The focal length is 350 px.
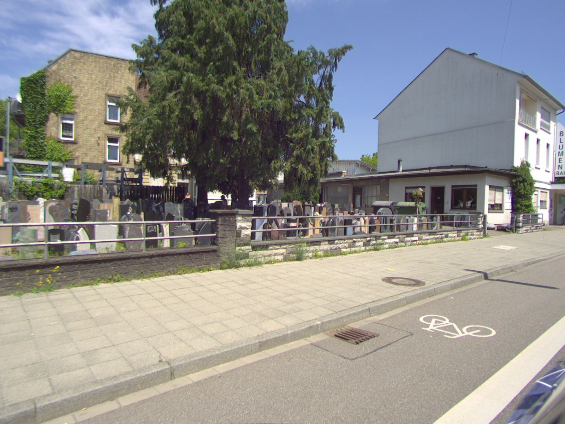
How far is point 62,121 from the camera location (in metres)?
25.5

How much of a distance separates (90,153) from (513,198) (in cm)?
3052

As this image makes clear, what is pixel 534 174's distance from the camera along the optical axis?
84.3ft

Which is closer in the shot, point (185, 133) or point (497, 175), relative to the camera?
point (185, 133)

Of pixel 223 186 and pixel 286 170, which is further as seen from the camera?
pixel 223 186

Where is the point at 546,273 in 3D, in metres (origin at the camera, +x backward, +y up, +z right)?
(-8.66, -1.40, 6.25)

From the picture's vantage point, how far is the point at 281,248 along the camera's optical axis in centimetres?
808

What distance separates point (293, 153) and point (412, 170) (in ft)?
62.2

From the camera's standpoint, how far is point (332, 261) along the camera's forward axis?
27.3 feet

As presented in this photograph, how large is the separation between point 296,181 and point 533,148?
22.2 meters

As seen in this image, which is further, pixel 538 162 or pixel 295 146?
pixel 538 162

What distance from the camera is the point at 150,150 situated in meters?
13.6

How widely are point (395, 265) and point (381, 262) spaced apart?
35cm

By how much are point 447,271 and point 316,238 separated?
9.80ft

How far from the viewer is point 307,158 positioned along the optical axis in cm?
1182

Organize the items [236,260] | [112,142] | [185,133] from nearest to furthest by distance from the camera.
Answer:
[236,260] < [185,133] < [112,142]

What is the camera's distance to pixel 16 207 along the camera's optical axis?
422 inches

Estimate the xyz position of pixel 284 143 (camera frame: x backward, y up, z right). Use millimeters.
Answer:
(-12838, 2406, 67)

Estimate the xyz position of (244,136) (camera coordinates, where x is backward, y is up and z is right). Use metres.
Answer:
(-11.17, 2.33, -1.21)

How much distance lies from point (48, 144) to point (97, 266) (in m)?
24.8

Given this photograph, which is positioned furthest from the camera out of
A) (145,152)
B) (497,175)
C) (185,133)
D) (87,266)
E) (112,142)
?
(112,142)

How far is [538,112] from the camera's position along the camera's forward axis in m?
27.9

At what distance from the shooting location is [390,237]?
11020 millimetres
